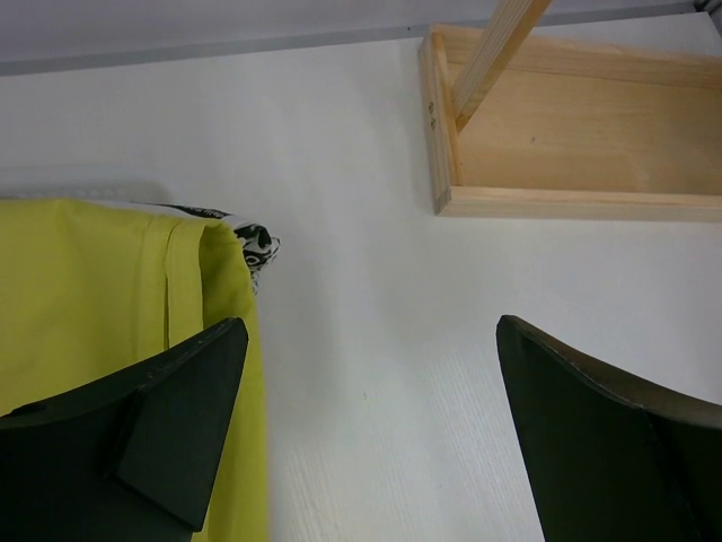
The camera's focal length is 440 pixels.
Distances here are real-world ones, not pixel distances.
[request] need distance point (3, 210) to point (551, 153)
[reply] 571 mm.
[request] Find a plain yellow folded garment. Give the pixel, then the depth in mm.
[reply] (90, 282), 225 mm
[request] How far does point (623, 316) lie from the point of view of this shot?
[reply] 539 mm.
